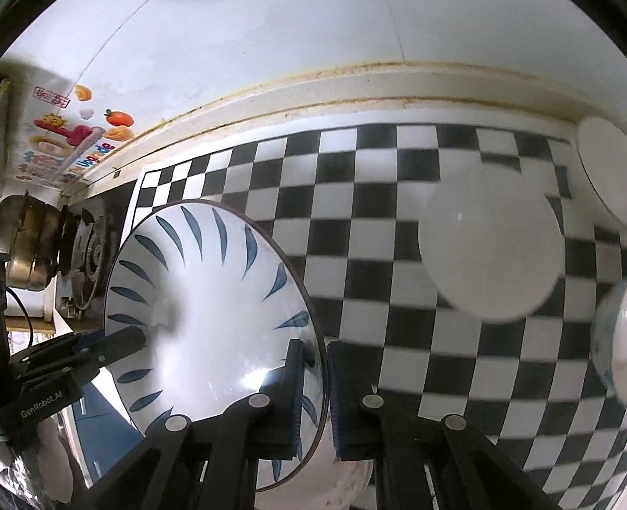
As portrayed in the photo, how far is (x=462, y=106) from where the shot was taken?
23.7cm

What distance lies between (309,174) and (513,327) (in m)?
0.267

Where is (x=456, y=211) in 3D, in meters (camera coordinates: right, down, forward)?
(0.135, -0.043, 0.228)

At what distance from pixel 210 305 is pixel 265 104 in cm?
28.3

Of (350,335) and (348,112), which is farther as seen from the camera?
(348,112)

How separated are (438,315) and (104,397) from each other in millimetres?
743

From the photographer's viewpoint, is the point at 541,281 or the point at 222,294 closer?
the point at 222,294

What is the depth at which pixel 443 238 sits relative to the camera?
0.757 ft

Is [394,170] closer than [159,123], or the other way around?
[394,170]

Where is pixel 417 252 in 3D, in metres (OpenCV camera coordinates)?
(0.097, -0.003, 0.239)

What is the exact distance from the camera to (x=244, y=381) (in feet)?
0.513

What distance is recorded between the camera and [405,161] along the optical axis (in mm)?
256

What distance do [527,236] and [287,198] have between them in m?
0.260

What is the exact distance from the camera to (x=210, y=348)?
6.57 inches

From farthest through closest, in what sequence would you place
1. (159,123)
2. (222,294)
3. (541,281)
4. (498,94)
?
(159,123) → (498,94) → (541,281) → (222,294)

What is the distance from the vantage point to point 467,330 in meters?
0.209

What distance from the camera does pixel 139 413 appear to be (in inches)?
6.10

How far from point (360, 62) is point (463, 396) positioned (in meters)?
0.359

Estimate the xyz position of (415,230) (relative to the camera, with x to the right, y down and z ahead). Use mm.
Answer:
(96, -25, 243)

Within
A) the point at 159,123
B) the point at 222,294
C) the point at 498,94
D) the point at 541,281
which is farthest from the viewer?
the point at 159,123

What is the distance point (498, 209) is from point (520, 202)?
0.028 m

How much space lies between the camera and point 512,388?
7.01 inches

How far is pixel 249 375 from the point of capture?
156mm
